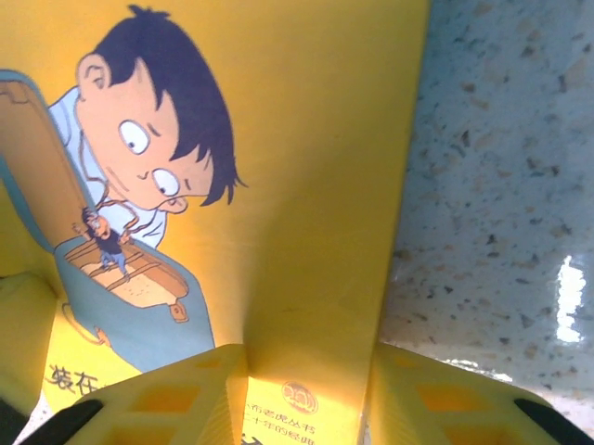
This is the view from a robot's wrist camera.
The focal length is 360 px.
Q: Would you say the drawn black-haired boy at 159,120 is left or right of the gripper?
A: Left
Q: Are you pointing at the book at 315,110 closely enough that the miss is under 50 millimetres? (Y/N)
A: N
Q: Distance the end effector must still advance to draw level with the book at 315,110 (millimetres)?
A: 5 millimetres
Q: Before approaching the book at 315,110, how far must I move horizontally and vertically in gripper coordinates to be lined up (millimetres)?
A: Right: 2 millimetres, up: 61 millimetres
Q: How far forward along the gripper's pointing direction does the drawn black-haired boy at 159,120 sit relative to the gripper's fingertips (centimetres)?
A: 1.4 centimetres
